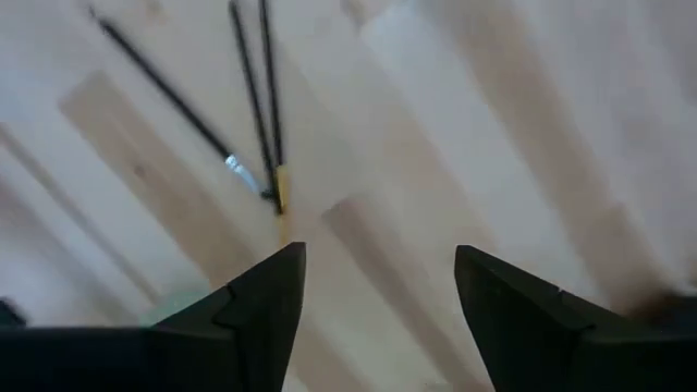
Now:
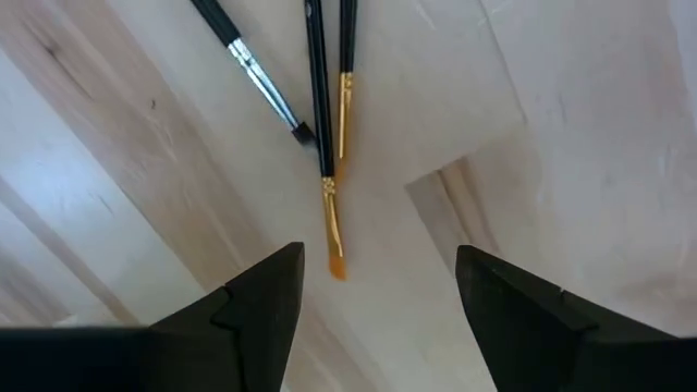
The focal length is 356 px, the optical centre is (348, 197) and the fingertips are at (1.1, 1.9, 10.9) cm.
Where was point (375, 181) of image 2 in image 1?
[304, 214]
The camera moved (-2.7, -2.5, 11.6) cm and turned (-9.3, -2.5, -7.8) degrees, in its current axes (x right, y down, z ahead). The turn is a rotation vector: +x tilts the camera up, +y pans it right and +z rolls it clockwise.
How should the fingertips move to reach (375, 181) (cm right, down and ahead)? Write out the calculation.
Match in image 1: (304, 214)
Lens distortion: small
Corrected for the turn = (304, 214) rotated by (9.3, 2.5, 7.8) degrees = (321, 151)
Disparity in x = 321 - 375 = -54 px
Pixels from centre = 321 - 348 = -27 px
Depth = (focal length * move right - pixels from centre * move ahead) / disparity = (356 * (-2.7) - (-27) * 11.6) / (-54) = (-961.2 - (-313.2)) / (-54) = -648 / (-54) = 12.0 cm
Right of the camera = (x - centre x) * depth / focal length = (375 - 348) * 12.0 / 356 = 0.9 cm
Down from the camera = (y - centre y) * depth / focal length = (181 - 197) * 12.0 / 356 = -0.5 cm
Offset = (right, down, depth) - fingertips = (0.9, -0.5, 12.0) - (1.1, 1.9, 10.9) = (-0.2, -2.4, 1.1) cm
Between the fingers? no
